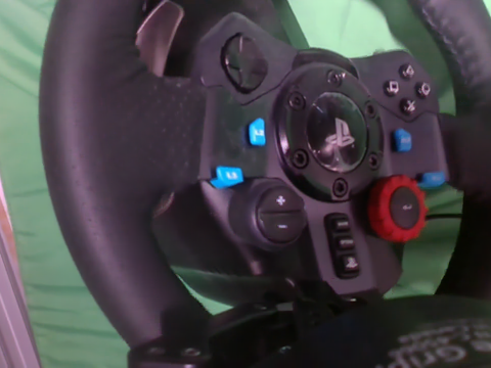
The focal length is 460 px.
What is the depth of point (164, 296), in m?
0.161
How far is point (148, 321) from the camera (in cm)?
15.7
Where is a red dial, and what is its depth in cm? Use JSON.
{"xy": [397, 205], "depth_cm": 23.7}
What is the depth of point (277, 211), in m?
0.206
